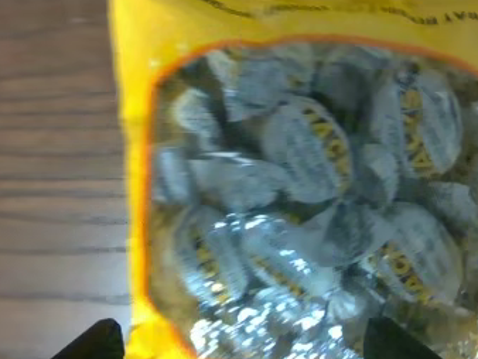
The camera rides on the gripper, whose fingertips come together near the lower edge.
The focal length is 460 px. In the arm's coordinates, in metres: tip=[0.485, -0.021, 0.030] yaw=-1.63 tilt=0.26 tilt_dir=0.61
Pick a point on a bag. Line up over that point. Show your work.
Bag: pixel (359, 91)
Spot straight below the gripper: (245, 326)
Error right in the picture ~ 0.023 m
Error up in the picture ~ 0.053 m
Picture right, in the arm's axes = (cos(yaw), sin(yaw)) = (cos(-1.63), sin(-1.63)) = (-0.059, -0.998)
Picture up, in the arm's axes = (-sin(yaw), cos(yaw)) = (0.998, -0.059)
Move = error right * picture right + error up * picture up = 0.023 * (-0.059, -0.998) + 0.053 * (0.998, -0.059) = (0.052, -0.026) m
Target = tip + move = (0.485, -0.021) + (0.052, -0.026) = (0.537, -0.047) m
Distance to move = sqrt(0.052**2 + (-0.026)**2) = 0.058 m
Lined up already (within 0.02 m)? 0.058 >= 0.02, so no
